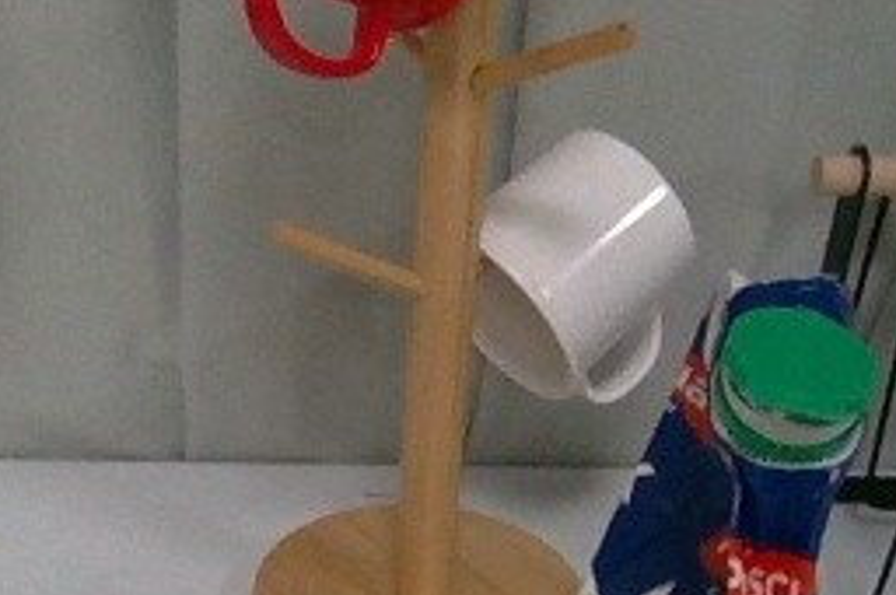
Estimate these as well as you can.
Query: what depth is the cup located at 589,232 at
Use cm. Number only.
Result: 45.5
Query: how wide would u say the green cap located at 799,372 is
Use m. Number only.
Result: 0.029
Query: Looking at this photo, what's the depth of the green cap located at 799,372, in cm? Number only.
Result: 26.7
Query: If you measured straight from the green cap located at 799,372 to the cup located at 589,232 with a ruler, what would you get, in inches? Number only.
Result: 7.8
